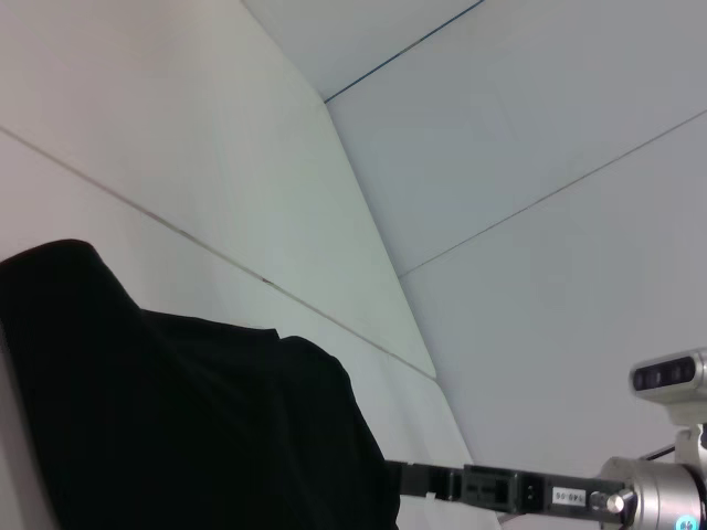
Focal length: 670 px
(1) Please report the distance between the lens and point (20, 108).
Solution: It's 377 mm away.
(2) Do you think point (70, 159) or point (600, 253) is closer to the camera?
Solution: The closer one is point (70, 159).
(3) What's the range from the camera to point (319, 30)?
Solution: I'd estimate 1084 mm.
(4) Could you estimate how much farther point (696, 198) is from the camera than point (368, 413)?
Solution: 252 mm, approximately.
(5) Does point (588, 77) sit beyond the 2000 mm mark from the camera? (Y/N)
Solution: N.
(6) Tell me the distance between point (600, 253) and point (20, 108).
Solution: I'd say 763 mm.
